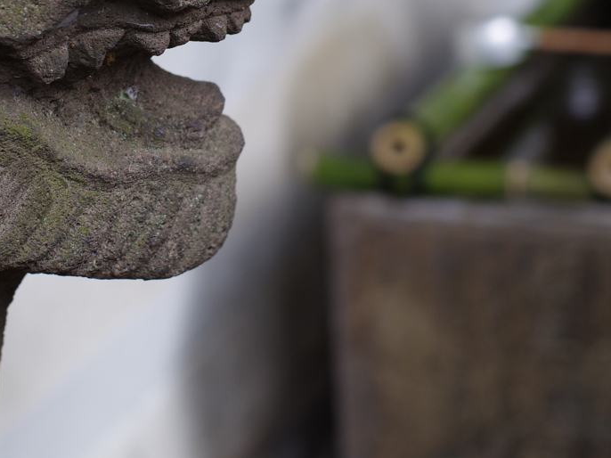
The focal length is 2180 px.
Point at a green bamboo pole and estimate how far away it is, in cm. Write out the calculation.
Position in the image: (455, 179)
Opposite edges: (307, 171), (590, 187)
Apparent span = √((590 - 307)² + (187 - 171)²) = 283 px
Actual span ≈ 32.5 cm
Depth = focal length · actual span / apparent span = 2180 · 32.5 / 283 = 250.4 cm
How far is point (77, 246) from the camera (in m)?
1.474
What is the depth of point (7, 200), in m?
1.461
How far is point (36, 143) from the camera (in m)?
1.464
